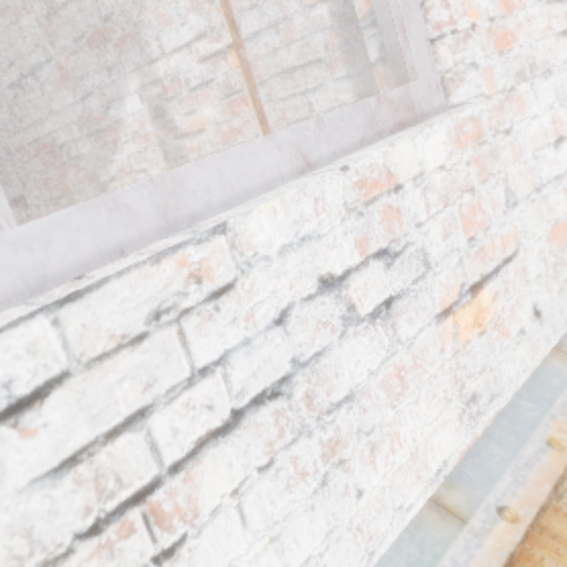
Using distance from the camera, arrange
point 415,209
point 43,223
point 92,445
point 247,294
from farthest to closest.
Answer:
point 415,209 > point 247,294 > point 43,223 > point 92,445

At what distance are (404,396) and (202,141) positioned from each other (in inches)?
77.0

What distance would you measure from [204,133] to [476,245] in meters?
1.69

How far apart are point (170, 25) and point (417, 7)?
1.47 m

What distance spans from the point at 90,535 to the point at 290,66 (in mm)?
2066

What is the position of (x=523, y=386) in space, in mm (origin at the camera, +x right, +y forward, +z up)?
(586, 1704, -252)

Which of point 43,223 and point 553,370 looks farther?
point 553,370

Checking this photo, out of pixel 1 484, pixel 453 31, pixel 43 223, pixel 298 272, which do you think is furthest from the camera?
pixel 453 31

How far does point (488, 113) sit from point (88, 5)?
226 cm

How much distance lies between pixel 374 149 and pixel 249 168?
0.29 meters

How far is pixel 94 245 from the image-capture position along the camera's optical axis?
974 millimetres

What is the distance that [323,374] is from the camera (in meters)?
1.16

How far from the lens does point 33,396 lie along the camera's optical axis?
0.77m

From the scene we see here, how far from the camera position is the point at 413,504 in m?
1.33

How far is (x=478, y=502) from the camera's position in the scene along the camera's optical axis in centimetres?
139

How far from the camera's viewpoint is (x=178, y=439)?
93 centimetres

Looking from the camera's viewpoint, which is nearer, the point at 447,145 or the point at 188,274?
the point at 188,274

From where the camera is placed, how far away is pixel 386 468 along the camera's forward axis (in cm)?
128

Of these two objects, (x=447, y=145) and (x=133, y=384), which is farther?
(x=447, y=145)

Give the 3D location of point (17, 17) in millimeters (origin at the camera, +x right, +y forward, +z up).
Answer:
(-1520, 3521, 1517)

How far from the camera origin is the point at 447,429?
4.74 feet

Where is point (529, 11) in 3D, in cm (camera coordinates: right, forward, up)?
(69, 190, 78)

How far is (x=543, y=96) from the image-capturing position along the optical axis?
6.33 feet
